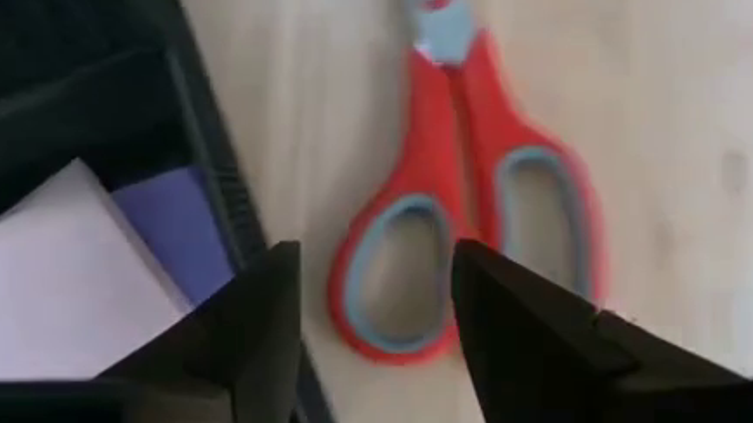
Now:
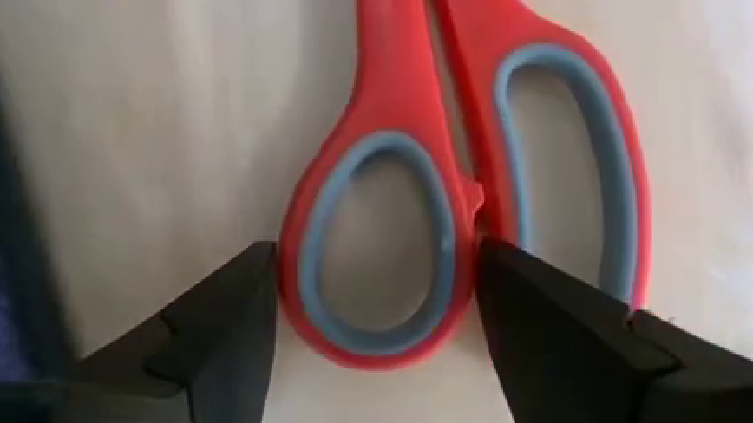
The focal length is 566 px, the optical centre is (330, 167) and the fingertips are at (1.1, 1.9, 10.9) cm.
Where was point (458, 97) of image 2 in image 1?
[472, 177]
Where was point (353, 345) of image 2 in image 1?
[382, 345]
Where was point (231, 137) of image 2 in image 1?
[299, 191]
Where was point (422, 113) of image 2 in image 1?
[444, 182]
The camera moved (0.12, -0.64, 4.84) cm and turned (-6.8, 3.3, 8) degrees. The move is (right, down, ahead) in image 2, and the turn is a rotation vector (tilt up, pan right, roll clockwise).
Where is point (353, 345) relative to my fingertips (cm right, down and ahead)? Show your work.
Same point in image 1: (382, 345)
Lens distortion: small
Without the rotation = (382, 345) rotated by (6.8, -3.3, -8) degrees = (367, 267)
Shift in y = 267 - 345 = -78 px
Pixels from centre = 267 - 167 = 100 px
Depth = (focal length · move down - pixels from centre · move ahead) / shift = (566 · (-0.64) - 100 · 4.84) / (-78) = (-362.24 - 484) / (-78) = -846.24 / (-78) = 10.8 cm
Right of the camera = (x - centre x) · depth / focal length = (353 - 330) · 10.8 / 566 = 0.4 cm
Down from the camera = (y - centre y) · depth / focal length = (345 - 167) · 10.8 / 566 = 3.4 cm
From the fingertips = (right, down, depth) - fingertips = (0.4, 3.4, 10.8) - (1.1, 1.9, 10.9) = (-0.7, 1.5, -0.1) cm
Would the fingertips close on that exact spot? maybe
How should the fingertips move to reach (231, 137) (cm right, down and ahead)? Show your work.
Same point in image 1: (299, 191)
Lens distortion: small
Without the rotation = (299, 191) rotated by (6.8, -3.3, -8) degrees = (265, 130)
Shift in x = 265 - 231 = 34 px
Pixels from centre = 265 - 330 = -65 px
Depth = (focal length · move right - pixels from centre · move ahead) / shift = (566 · 0.12 - (-65) · 4.84) / 34 = (67.92 - (-314.6)) / 34 = 382.52 / 34 = 11.3 cm
Right of the camera = (x - centre x) · depth / focal length = (231 - 330) · 11.3 / 566 = -2.0 cm
Down from the camera = (y - centre y) · depth / focal length = (137 - 167) · 11.3 / 566 = -0.6 cm
From the fingertips = (right, down, depth) - fingertips = (-2.0, -0.6, 11.3) - (1.1, 1.9, 10.9) = (-3.1, -2.5, 0.4) cm
Would the fingertips close on that exact spot? no
